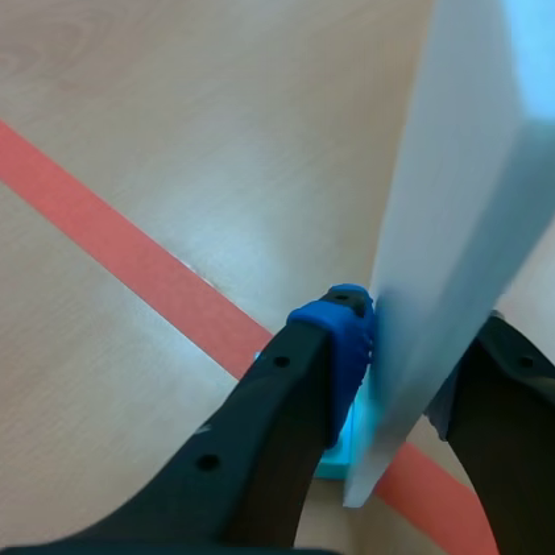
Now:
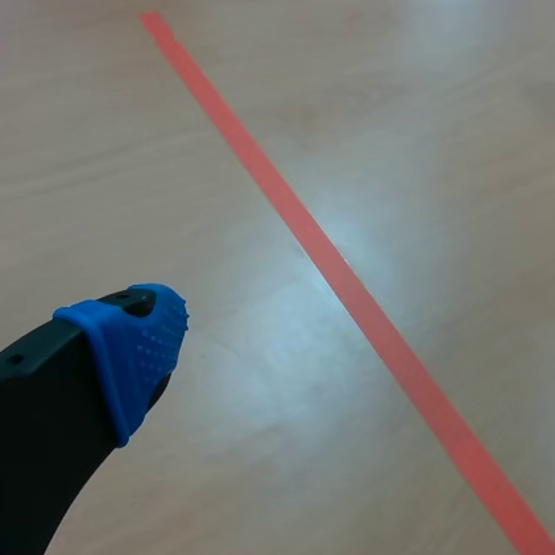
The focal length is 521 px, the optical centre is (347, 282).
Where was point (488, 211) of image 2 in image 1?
[399, 125]
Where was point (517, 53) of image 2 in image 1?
out of view
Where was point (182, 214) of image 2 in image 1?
out of view
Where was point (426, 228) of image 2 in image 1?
[311, 177]
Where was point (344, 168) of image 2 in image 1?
[145, 113]
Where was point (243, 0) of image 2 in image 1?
out of view
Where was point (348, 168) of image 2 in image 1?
[152, 112]
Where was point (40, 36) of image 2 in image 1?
out of view
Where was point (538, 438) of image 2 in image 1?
out of view
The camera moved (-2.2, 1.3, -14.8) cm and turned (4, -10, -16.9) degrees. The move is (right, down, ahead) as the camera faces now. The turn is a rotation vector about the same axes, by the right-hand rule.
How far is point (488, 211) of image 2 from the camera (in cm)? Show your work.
Match in image 1: (399, 125)
Lens distortion: small
Without the rotation = (399, 125) rotated by (-4, 10, 16.9) degrees = (530, 194)
Disparity in x = 530 - 488 = 42 px
Pixels from centre = 530 - 347 = 183 px
Depth = (focal length · move right - pixels from centre · move ahead) / disparity = (521 · (-2.2) - 183 · (-14.8)) / 42 = (-1146.2 - (-2708.4)) / 42 = 1562.2 / 42 = 37.2 cm
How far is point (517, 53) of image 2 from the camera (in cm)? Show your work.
Match in image 1: out of view, so can't triangulate
Depth by eye ≈ 48.2 cm
